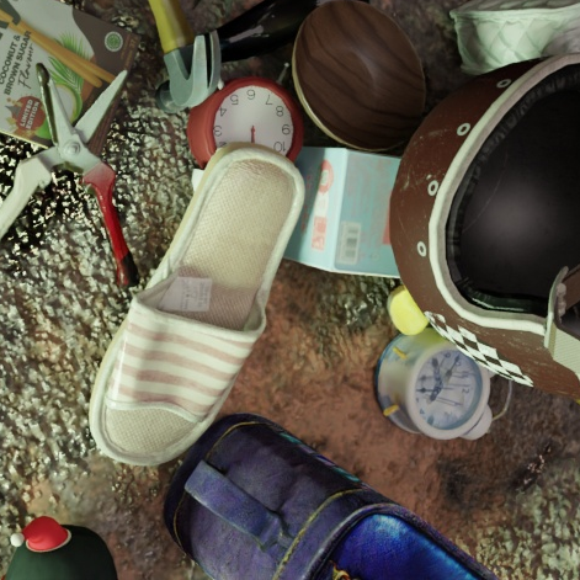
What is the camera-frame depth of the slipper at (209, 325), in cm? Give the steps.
Edges: (280, 154), (121, 462)
True size parallel to the image plane ~ 25.9 cm
Apparent size = sqrt((280 - 121)**2 + (462 - 154)**2) = 347 px
Focal length ~ 1130 px
Distance = focal length * true size / apparent size = 1130 * 25.9 / 347 = 84.3 cm
